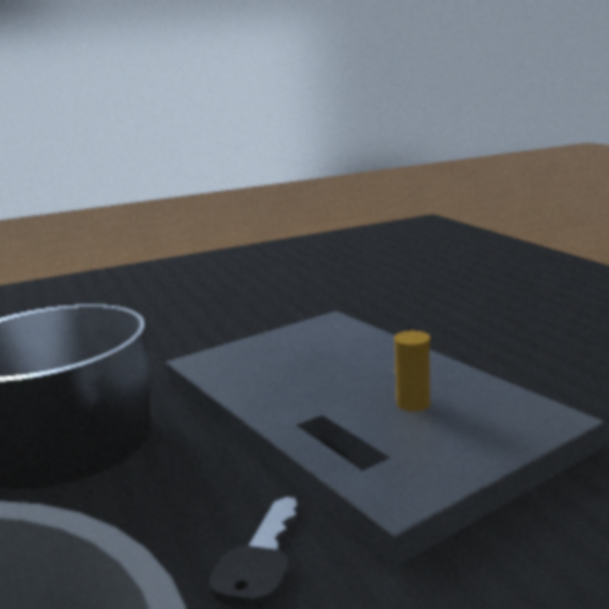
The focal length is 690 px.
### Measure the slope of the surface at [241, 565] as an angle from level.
approx. 0 degrees

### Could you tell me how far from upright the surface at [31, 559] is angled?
approx. 7 degrees

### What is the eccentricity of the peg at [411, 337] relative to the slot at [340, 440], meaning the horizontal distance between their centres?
approx. 3.8 centimetres

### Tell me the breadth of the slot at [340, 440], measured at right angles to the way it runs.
approx. 1.2 centimetres

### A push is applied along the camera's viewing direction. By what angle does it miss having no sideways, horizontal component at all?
approx. 71 degrees

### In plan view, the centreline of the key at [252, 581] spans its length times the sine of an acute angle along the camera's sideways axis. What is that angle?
approx. 19 degrees

